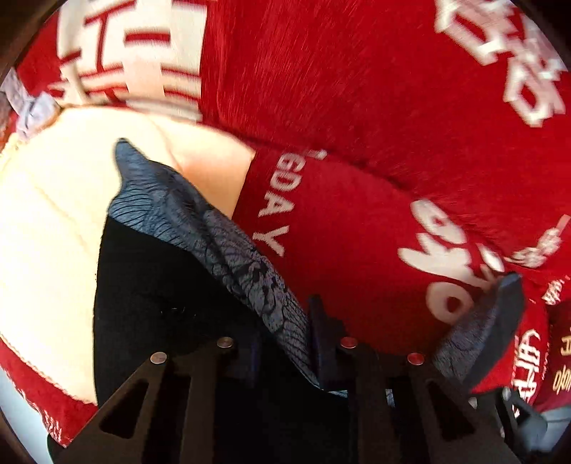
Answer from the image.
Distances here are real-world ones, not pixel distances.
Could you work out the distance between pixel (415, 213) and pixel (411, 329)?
16.9 cm
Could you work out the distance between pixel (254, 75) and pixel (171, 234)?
20.1 cm
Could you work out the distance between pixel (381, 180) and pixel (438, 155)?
9.8 cm
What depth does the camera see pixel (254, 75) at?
19.7 cm
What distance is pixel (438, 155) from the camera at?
20.7 cm
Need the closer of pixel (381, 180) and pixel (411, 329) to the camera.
Pixel (411, 329)
